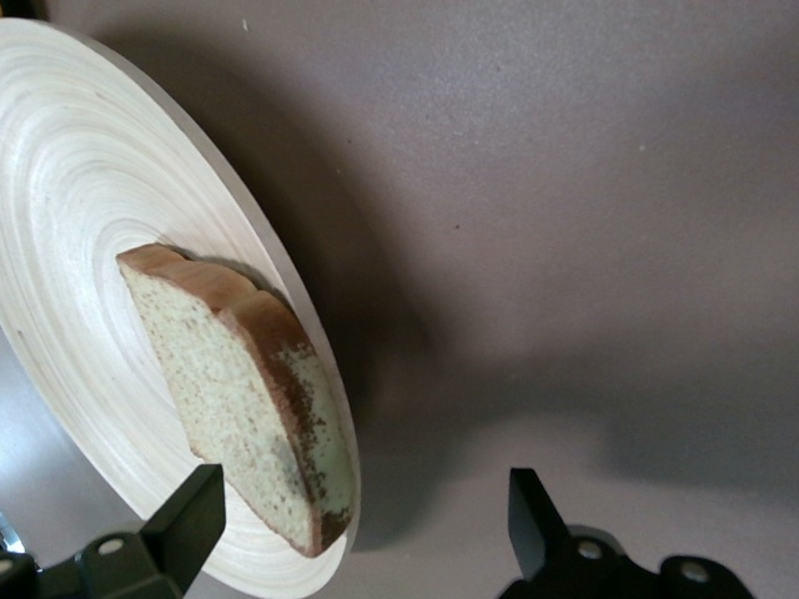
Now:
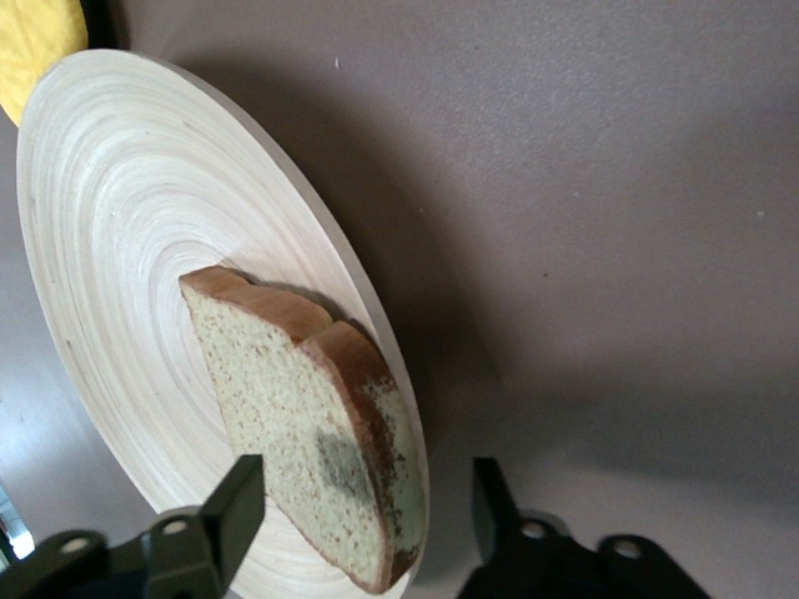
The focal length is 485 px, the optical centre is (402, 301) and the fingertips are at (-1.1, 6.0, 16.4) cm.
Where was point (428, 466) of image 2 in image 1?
[355, 430]
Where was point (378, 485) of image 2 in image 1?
[298, 449]
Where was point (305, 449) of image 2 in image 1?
[237, 420]
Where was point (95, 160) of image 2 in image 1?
[22, 141]
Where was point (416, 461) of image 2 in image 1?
[339, 424]
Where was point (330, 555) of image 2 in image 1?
[272, 524]
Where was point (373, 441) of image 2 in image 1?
[290, 405]
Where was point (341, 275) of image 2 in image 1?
[254, 240]
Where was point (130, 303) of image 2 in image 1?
[77, 288]
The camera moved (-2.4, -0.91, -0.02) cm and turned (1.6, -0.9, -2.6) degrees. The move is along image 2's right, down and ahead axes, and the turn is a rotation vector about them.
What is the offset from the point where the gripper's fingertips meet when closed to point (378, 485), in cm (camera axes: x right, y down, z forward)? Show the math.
Match in image 1: (298, 449)
Lens distortion: small
Without the rotation = (298, 449) rotated by (-1.6, 0.9, 2.6) degrees = (298, 459)
Shift in x = 298 - 378 = -80 px
Pixels from centre = 298 - 402 = -104 px
Depth = (focal length * move right - pixels from centre * move ahead) / shift = (485 * (-2.4) - (-104) * (-0.02)) / (-80) = (-1164 - 2.08) / (-80) = -1166.08 / (-80) = 14.6 cm
Right of the camera = (x - centre x) * depth / focal length = (378 - 402) * 14.6 / 485 = -0.7 cm
Down from the camera = (y - centre y) * depth / focal length = (485 - 301) * 14.6 / 485 = 5.5 cm
Offset = (right, down, depth) - fingertips = (-0.7, 5.5, 14.6) - (-1.1, 6.0, 16.4) = (0.4, -0.5, -1.8) cm
If I closed now, would that point be between the fingertips? yes
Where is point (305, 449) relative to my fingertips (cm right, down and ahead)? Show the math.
Match in image 1: (237, 420)
Lens distortion: small
Without the rotation = (237, 420) rotated by (-1.6, 0.9, 2.6) degrees = (239, 426)
Shift in x = 239 - 305 = -66 px
Pixels from centre = 239 - 402 = -163 px
Depth = (focal length * move right - pixels from centre * move ahead) / shift = (485 * (-2.4) - (-163) * (-0.02)) / (-66) = (-1164 - 3.26) / (-66) = -1167.26 / (-66) = 17.7 cm
Right of the camera = (x - centre x) * depth / focal length = (305 - 402) * 17.7 / 485 = -3.5 cm
Down from the camera = (y - centre y) * depth / focal length = (449 - 301) * 17.7 / 485 = 5.4 cm
Offset = (right, down, depth) - fingertips = (-3.5, 5.4, 17.7) - (-1.1, 6.0, 16.4) = (-2.4, -0.6, 1.3) cm
If I closed now, would that point be between the fingertips? maybe
